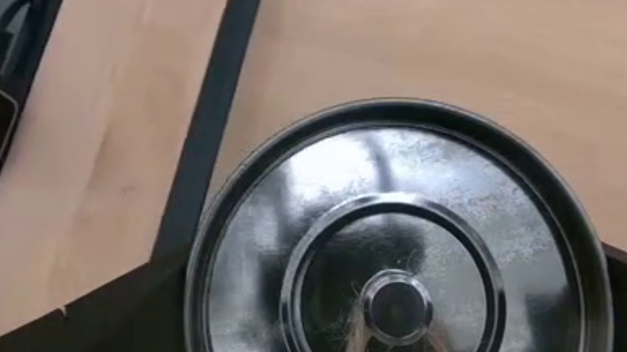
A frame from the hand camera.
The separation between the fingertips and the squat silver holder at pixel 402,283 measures 1.8 cm.
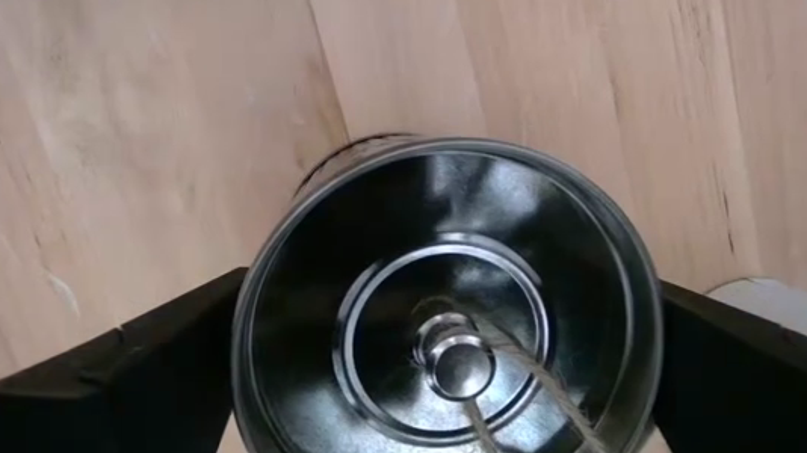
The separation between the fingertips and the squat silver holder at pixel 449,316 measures 2.9 cm.
